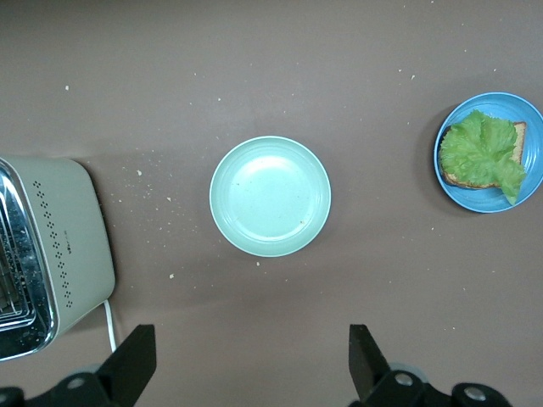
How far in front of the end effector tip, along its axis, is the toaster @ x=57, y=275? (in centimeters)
The approach-axis offset between the TCP and the toaster @ x=57, y=275 is 23.7 centimeters.
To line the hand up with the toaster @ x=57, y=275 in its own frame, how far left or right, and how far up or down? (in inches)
The sideways and vertical offset from the gripper's axis to the toaster @ x=57, y=275 is 10.2 inches left and 1.7 inches down.
